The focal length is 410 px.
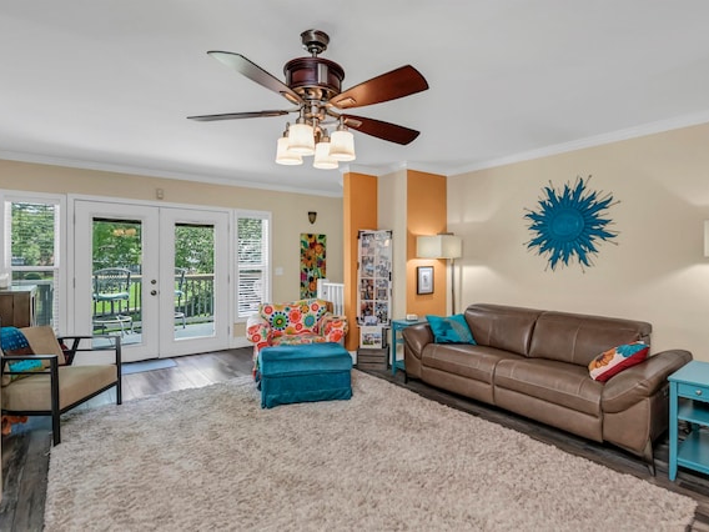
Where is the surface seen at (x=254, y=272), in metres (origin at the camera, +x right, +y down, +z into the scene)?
(-1.52, 0.10, 6.22)

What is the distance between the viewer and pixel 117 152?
14.7 feet

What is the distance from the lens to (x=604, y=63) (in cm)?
238

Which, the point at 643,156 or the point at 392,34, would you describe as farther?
the point at 643,156

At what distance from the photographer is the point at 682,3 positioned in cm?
181

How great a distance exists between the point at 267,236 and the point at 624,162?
15.3 ft

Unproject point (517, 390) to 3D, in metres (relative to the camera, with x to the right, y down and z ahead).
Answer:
(1.33, 1.02, 3.28)

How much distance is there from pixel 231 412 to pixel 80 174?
3464mm

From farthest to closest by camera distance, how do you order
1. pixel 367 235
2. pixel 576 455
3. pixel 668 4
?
pixel 367 235, pixel 576 455, pixel 668 4

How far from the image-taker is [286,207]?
645 centimetres

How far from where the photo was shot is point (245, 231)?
613 centimetres

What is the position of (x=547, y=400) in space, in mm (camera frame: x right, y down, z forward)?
(1483, 1031, 3073)

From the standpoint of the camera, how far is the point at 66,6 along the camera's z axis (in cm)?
191

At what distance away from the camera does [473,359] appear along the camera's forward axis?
3664mm

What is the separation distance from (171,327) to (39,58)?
3.78 m

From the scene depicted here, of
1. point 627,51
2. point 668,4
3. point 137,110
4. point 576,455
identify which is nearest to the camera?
point 668,4

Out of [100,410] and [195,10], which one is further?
[100,410]

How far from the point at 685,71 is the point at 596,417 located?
2324 mm

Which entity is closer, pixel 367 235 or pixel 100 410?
pixel 100 410

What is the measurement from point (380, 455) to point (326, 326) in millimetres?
1868

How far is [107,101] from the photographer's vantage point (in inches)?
120

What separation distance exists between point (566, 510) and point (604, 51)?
8.30 ft

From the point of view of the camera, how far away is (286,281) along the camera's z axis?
6.45m
